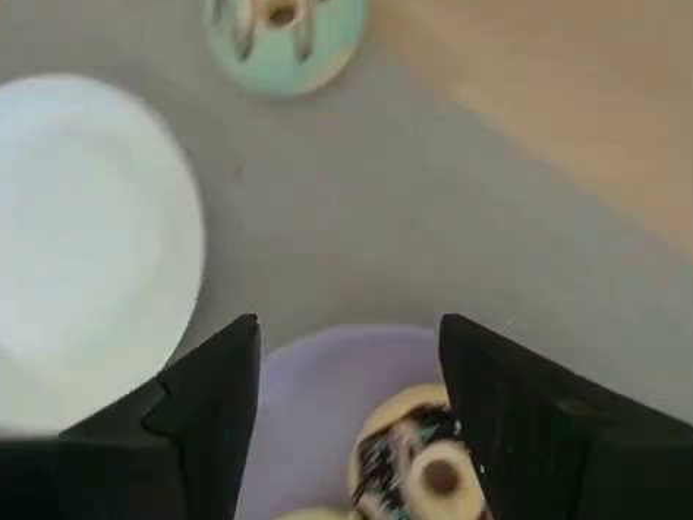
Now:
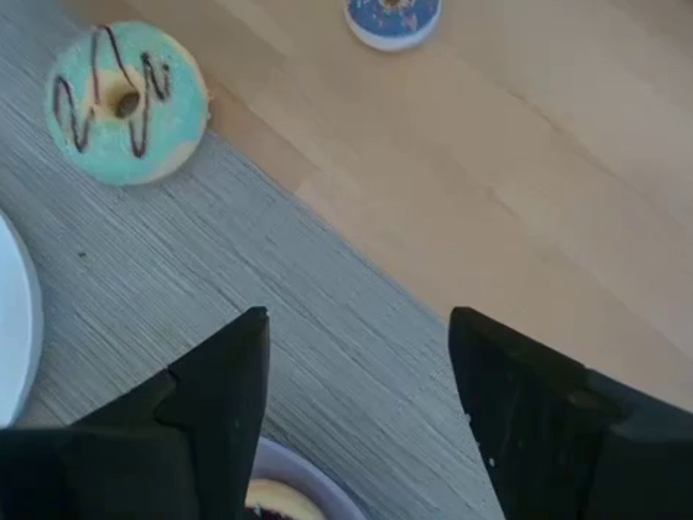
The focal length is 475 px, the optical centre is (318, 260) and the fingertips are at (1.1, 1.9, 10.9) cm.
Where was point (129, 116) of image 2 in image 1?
[288, 24]
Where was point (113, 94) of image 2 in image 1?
[269, 6]
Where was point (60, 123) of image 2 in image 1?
[223, 33]
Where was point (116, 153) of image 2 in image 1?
[279, 57]
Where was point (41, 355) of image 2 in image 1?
[203, 273]
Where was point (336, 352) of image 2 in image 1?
[499, 246]
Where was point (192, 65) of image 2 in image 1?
out of view
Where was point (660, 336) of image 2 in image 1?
out of view
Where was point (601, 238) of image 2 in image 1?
out of view
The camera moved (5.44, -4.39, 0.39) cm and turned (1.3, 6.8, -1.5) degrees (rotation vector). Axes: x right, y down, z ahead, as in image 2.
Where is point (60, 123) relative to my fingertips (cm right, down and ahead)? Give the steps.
Match in image 1: (223, 33)
Lens distortion: small
Without the rotation = (223, 33) rotated by (-1.3, -6.8, 1.5) degrees = (170, 36)
Parallax in x = 170 - 60 = 110 px
Pixels from centre = 170 - 318 = -148 px
Depth = (focal length * move right - pixels from centre * move ahead) / parallax = (475 * 5.44 - (-148) * 0.39) / 110 = (2584 - (-57.72)) / 110 = 2641.72 / 110 = 24.0 cm
Right of the camera: about -13.2 cm
Down from the camera: about -7.0 cm
Offset = (right, down, depth) - fingertips = (-13.2, -7.0, 24.0) - (1.1, 1.9, 10.9) = (-14.3, -8.9, 13.1) cm
Would closing now pinch that exact spot? no
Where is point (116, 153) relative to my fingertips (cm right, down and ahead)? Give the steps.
Match in image 1: (279, 57)
Lens distortion: small
Without the rotation = (279, 57) rotated by (-1.3, -6.8, 1.5) degrees = (227, 65)
Parallax in x = 227 - 116 = 111 px
Pixels from centre = 227 - 318 = -91 px
Depth = (focal length * move right - pixels from centre * move ahead) / parallax = (475 * 5.44 - (-91) * 0.39) / 111 = (2584 - (-35.49)) / 111 = 2619.49 / 111 = 23.6 cm
Right of the camera = (x - centre x) * depth / focal length = (116 - 318) * 23.6 / 475 = -10.0 cm
Down from the camera = (y - centre y) * depth / focal length = (153 - 260) * 23.6 / 475 = -5.3 cm
Offset = (right, down, depth) - fingertips = (-10.0, -5.3, 23.6) - (1.1, 1.9, 10.9) = (-11.1, -7.2, 12.7) cm
Would closing now pinch that exact spot? no
